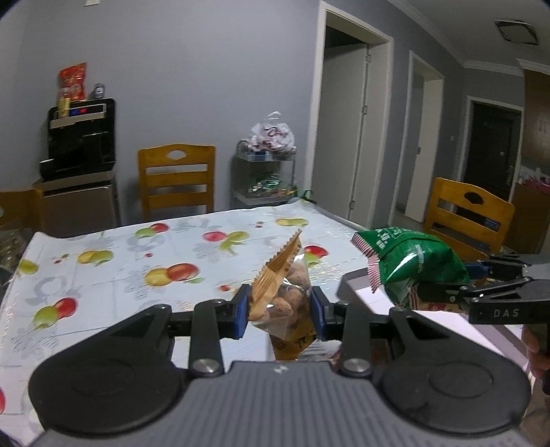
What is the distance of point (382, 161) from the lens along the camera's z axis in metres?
2.304

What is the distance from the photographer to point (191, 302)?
14.61 inches

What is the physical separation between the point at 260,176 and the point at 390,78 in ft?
5.493

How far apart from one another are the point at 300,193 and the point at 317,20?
4.525 ft

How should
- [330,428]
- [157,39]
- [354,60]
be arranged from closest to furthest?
[330,428] → [157,39] → [354,60]

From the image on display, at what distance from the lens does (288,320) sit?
0.453 ft

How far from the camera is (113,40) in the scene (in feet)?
2.894

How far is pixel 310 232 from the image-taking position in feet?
2.138

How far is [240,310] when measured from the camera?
0.110 metres

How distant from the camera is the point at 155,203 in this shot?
1.238 m

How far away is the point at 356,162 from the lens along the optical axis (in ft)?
8.207

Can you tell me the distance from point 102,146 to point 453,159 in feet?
13.690

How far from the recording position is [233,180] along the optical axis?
1610 mm

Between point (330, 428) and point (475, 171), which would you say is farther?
point (475, 171)

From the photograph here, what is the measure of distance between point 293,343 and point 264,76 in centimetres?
167.0

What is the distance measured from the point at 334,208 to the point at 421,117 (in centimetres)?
180.7

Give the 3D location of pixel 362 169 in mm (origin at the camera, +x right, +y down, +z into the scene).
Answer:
(851, -621, 2470)

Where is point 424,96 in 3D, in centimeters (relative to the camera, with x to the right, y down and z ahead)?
(195.6, -181.5, 270.8)

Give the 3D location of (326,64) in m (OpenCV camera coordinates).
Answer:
(0.532, -1.871, 2.416)

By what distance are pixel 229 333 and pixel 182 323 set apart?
0.022m

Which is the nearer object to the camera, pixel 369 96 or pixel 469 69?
pixel 369 96

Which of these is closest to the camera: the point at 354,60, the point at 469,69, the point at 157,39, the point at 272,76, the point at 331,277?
the point at 331,277
